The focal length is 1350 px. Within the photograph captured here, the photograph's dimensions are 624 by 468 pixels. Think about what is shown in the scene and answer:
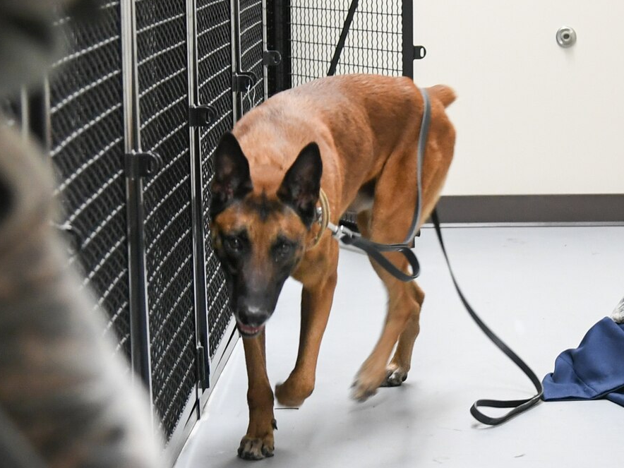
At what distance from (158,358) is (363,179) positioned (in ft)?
4.16

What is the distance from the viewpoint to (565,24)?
22.4 feet

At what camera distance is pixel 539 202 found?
697cm

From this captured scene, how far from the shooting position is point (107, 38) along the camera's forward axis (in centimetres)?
269

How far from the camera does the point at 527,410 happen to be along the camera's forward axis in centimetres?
401

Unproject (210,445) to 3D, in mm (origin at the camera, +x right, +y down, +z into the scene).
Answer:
(-285, 594, 3772)

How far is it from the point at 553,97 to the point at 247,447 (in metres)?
3.73

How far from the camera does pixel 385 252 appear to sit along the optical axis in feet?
13.9

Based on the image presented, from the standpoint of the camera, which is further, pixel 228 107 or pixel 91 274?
pixel 228 107

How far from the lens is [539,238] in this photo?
21.5 ft

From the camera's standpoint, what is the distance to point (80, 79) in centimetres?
244

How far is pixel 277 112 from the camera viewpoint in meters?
4.09

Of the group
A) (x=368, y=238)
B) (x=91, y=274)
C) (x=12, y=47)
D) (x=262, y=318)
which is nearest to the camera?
(x=12, y=47)

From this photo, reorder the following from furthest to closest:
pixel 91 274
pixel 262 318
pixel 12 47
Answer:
pixel 262 318
pixel 91 274
pixel 12 47

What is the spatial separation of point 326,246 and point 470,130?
328 cm

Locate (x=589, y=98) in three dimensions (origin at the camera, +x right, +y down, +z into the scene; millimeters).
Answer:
(1364, -667, 6885)

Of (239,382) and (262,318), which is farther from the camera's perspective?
(239,382)

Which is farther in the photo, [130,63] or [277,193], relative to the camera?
[277,193]

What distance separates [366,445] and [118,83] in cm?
141

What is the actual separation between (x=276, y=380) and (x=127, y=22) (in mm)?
1809

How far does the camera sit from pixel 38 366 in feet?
2.81

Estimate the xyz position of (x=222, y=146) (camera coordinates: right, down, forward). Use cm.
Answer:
(-23, -23, 351)

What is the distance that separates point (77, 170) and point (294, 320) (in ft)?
9.17
